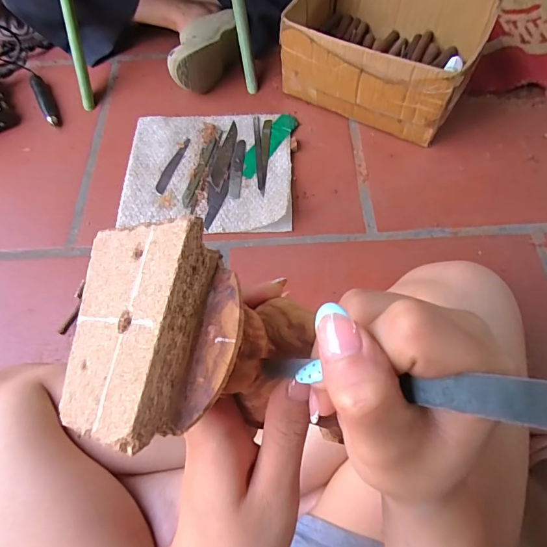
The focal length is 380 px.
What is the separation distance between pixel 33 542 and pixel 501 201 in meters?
0.78

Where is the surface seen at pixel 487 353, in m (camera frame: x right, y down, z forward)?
(0.071, 0.026, 0.126)

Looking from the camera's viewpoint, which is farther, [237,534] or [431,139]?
[431,139]

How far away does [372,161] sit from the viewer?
28.24 inches

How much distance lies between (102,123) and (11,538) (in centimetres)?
74.6

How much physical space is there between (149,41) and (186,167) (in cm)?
44.5

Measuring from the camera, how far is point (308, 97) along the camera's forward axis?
777 mm

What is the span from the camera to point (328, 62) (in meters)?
0.67

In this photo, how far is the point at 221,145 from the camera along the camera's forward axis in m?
0.75

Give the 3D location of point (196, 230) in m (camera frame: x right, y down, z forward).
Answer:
(-0.029, -0.016, 0.144)

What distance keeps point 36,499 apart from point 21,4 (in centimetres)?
96.5

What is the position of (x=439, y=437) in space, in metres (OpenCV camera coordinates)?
(0.057, 0.057, 0.132)

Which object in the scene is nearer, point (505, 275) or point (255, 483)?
point (255, 483)

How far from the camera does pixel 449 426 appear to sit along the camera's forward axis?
133 millimetres

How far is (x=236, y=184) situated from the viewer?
27.66 inches

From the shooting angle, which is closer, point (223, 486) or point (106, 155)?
point (223, 486)

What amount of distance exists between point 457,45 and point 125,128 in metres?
0.70

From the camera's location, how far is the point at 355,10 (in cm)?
83.0

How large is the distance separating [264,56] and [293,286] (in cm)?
57.6

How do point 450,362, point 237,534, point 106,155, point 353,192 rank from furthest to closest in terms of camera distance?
point 106,155 → point 353,192 → point 237,534 → point 450,362

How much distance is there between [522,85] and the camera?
767 mm

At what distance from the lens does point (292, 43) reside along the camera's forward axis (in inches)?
27.19

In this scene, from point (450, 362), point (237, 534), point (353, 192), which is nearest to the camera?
point (450, 362)
